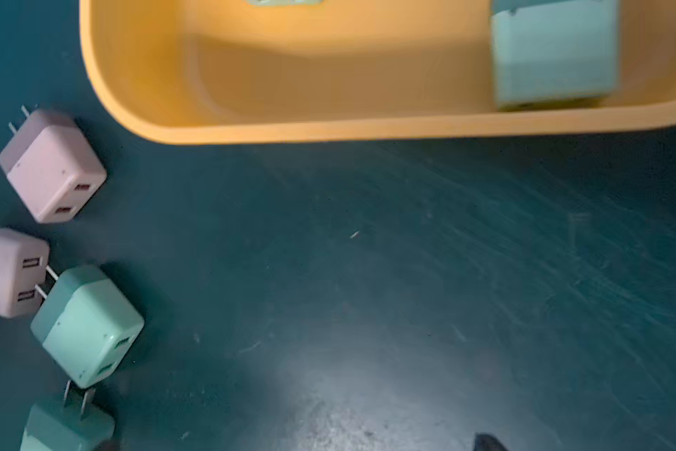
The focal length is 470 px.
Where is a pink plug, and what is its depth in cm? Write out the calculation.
Location: (50, 163)
Endpoints: (13, 185), (84, 137)
Apparent size = √((84 − 13)² + (185 − 137)²) = 86 px
Actual size ≈ 4.6 cm
Depth = focal length × actual size / apparent size = 470 × 4.6 / 86 = 25.1 cm
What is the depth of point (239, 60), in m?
0.239
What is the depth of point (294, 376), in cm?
22.9
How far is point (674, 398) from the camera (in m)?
0.178
